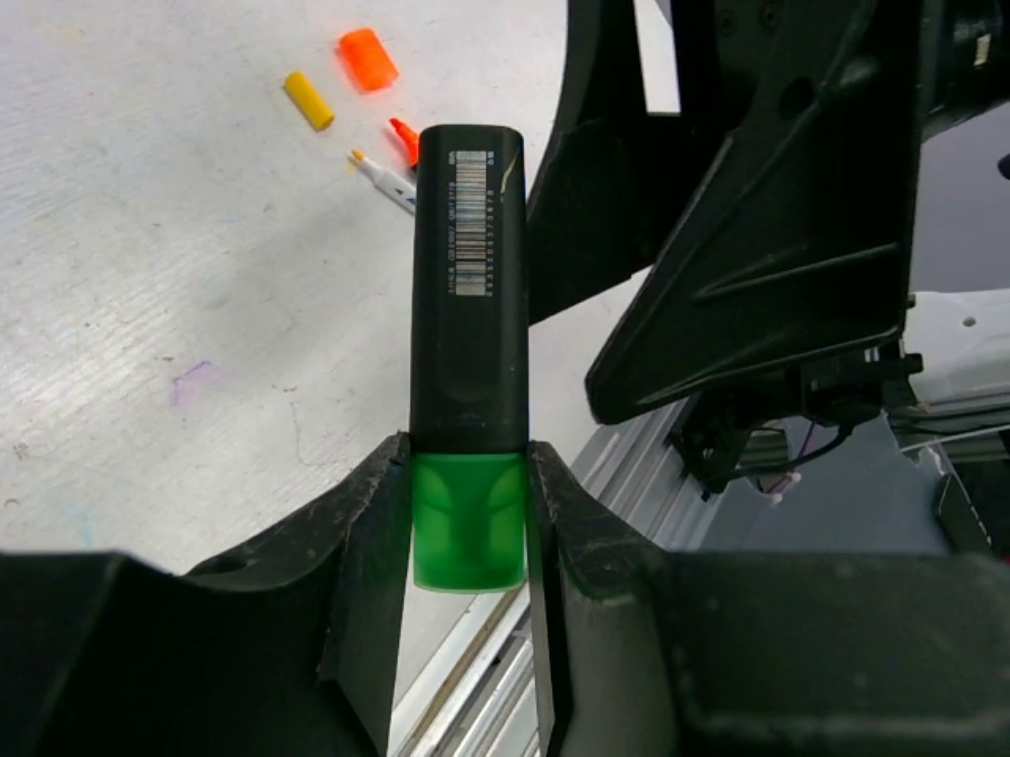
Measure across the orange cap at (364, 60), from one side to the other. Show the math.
Actual size ≈ 2.5 cm
Edge pixels: (349, 70), (384, 49)
Size in the image = √((384 − 349)² + (70 − 49)²) = 41 px
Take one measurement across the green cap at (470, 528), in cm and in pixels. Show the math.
Actual size ≈ 3.1 cm
Edge pixels: (470, 454), (470, 592)
Size in the image = 592 − 454 = 138 px
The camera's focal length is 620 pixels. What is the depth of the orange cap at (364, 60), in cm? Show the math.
Distance from the camera = focal length × actual size / size in the image = 620 × 2.5 / 41 = 37.8 cm
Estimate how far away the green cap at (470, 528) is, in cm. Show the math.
Distance from the camera = focal length × actual size / size in the image = 620 × 3.1 / 138 = 13.9 cm
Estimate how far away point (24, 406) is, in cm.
24.5
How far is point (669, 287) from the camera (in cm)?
13.6
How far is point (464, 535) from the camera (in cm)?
13.7
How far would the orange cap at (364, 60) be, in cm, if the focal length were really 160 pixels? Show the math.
Distance from the camera = focal length × actual size / size in the image = 160 × 2.5 / 41 = 9.8 cm
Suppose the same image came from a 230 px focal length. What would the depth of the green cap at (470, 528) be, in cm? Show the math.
Distance from the camera = focal length × actual size / size in the image = 230 × 3.1 / 138 = 5.2 cm
